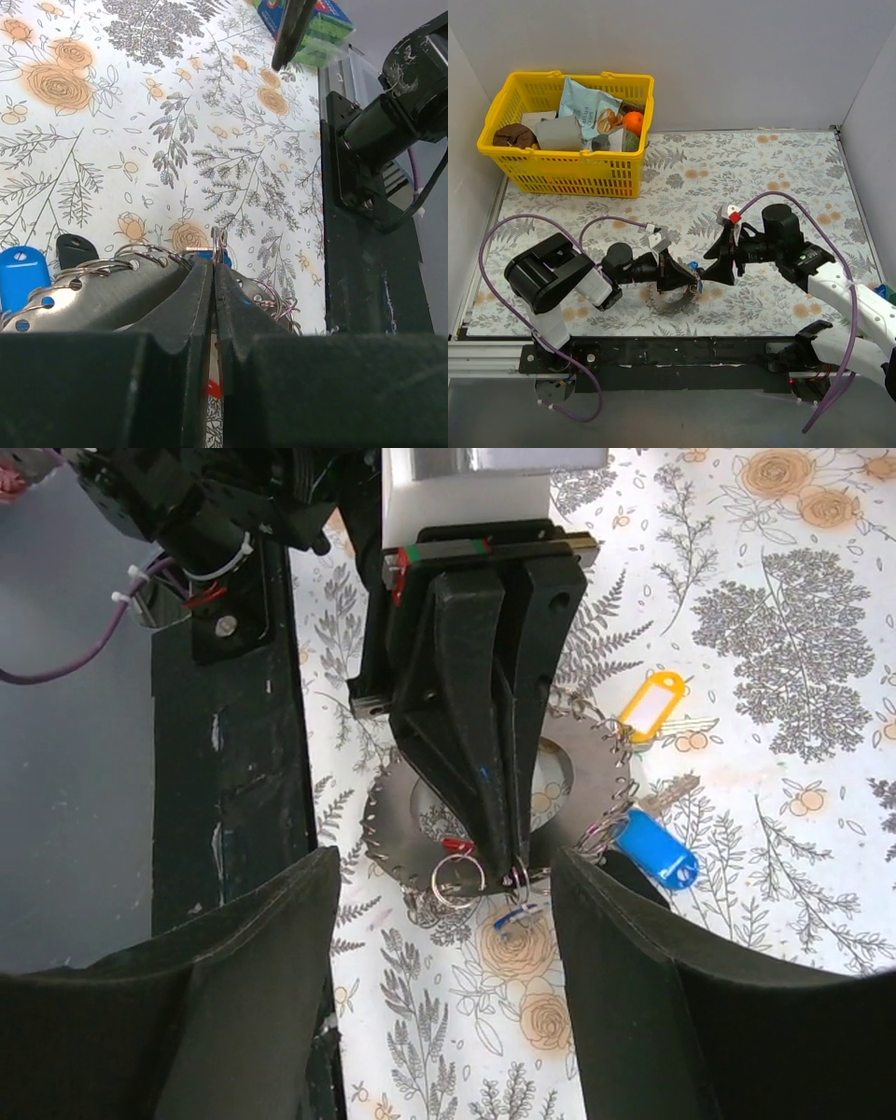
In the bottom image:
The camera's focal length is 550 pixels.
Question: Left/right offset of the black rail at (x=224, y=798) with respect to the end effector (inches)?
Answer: left 6.0

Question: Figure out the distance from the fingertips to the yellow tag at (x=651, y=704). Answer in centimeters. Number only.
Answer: 21.0

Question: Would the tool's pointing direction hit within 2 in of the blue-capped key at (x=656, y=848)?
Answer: Nope

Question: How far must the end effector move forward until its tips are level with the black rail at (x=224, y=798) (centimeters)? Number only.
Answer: 15.7

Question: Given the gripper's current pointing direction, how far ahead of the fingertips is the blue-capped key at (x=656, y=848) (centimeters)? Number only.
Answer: 7.2

